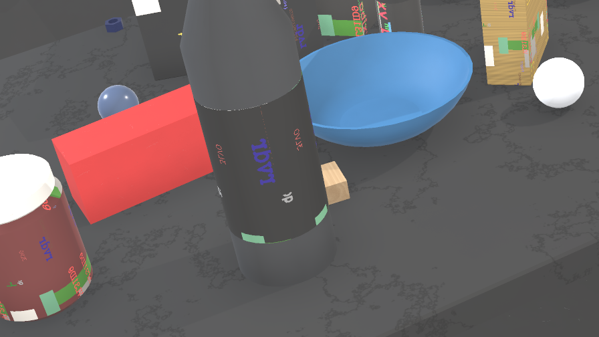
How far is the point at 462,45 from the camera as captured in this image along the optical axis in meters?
1.009

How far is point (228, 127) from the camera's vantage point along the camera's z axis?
67.5 centimetres

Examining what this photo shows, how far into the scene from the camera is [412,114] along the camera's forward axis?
90.8 cm

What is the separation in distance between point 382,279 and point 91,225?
0.884 feet

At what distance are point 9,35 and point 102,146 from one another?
29.07 inches

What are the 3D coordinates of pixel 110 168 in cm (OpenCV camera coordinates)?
(-15.7, 0.0, 84.7)

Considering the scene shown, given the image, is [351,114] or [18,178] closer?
[18,178]

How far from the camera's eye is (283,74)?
0.666 metres

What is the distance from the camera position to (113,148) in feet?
2.759

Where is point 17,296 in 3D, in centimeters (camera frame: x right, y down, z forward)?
(-20.5, 9.3, 74.3)

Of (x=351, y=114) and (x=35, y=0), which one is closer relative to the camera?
(x=351, y=114)

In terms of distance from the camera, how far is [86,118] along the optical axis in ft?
3.361

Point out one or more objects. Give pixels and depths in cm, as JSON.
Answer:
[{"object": "block", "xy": [134, 154], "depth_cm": 85.2}, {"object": "nut", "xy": [114, 25], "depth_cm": 119.0}, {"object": "ball", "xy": [558, 82], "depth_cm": 85.3}]

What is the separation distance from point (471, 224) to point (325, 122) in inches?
8.02

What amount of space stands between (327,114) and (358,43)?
8.2cm

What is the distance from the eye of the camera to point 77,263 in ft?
2.502

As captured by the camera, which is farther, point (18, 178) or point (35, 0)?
point (35, 0)

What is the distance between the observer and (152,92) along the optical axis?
104.7 cm
